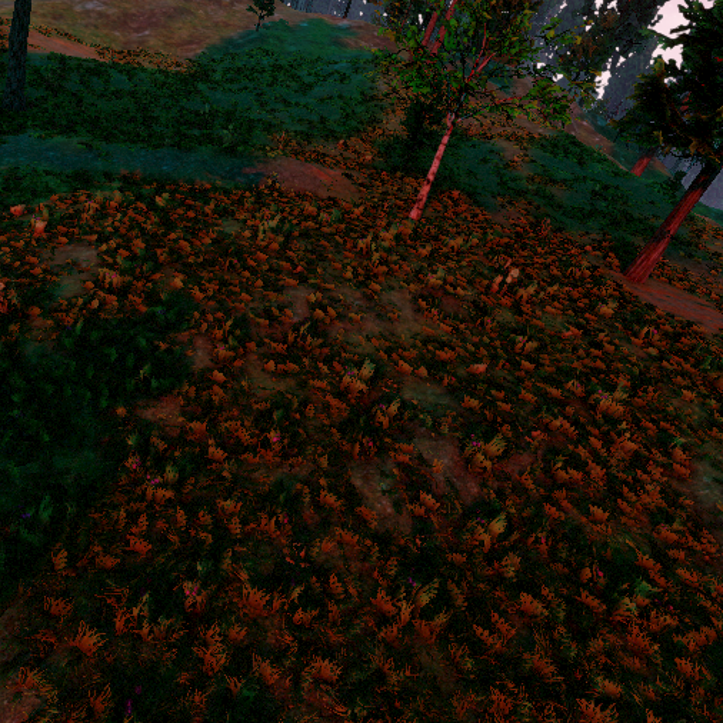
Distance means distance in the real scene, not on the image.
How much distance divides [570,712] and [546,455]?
3.27 metres

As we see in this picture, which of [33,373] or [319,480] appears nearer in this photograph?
[319,480]

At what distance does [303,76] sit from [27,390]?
98.6 feet

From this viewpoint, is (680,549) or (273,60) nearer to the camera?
(680,549)

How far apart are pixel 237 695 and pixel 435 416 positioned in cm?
433

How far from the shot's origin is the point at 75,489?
19.1 ft

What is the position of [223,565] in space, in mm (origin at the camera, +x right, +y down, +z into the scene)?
(-1567, 2276, 5253)

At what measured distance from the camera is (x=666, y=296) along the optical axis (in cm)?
1446

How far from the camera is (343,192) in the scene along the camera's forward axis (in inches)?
630

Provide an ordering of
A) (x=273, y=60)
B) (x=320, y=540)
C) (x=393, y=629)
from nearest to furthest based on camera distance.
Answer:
(x=393, y=629), (x=320, y=540), (x=273, y=60)

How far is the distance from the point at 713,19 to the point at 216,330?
15.6 meters

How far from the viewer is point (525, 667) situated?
498 centimetres

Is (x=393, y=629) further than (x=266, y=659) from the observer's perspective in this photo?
Yes

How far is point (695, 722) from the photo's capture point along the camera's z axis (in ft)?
15.5

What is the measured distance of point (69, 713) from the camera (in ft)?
13.3

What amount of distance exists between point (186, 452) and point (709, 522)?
7.74 meters

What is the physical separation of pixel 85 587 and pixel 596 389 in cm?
831

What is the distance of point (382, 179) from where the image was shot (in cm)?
1770

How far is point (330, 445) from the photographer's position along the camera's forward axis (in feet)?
22.5

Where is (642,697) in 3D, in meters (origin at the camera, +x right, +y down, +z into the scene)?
(2.81, 3.36, 5.00)

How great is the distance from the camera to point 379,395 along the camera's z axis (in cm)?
774

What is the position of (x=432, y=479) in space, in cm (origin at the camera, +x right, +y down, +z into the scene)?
(96, 161, 653)

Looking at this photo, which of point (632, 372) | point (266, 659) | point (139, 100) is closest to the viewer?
point (266, 659)
